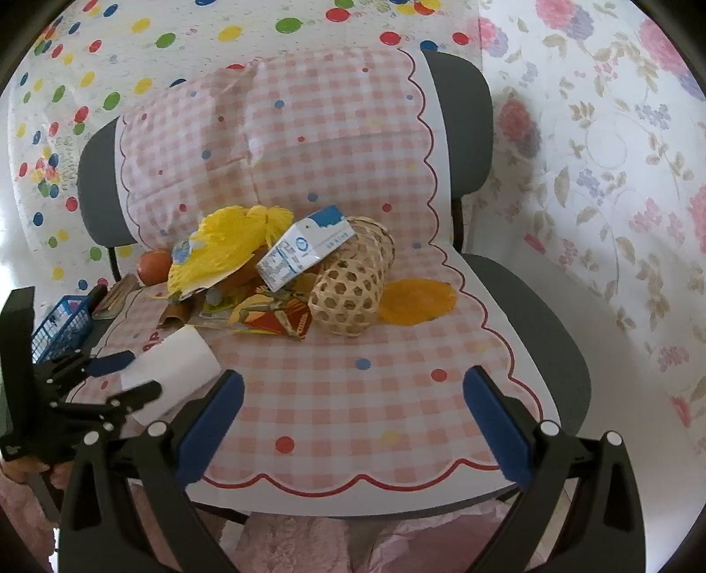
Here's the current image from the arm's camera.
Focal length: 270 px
the orange disc located at x=417, y=300 range from camera	328 millimeters
the spot at x=356, y=447 range from camera	189 millimeters
the woven basket located at x=353, y=282 range from camera	250 millimeters
the spot at x=421, y=496 range from camera	158 millimeters
